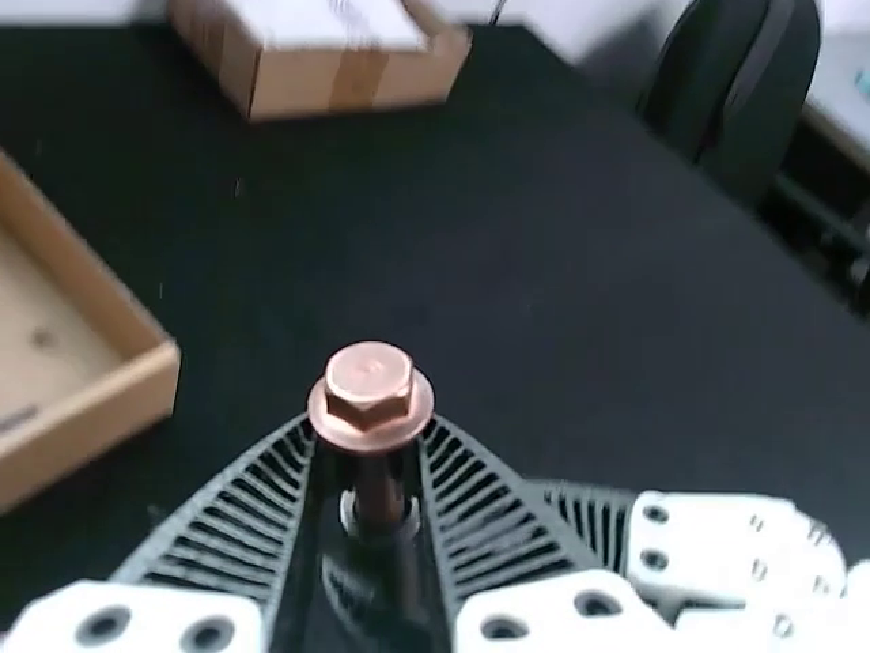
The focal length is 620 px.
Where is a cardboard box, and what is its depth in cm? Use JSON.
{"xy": [273, 85], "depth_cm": 39.3}
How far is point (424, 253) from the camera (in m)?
0.38
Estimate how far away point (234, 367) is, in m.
0.28
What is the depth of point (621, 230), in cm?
48.8
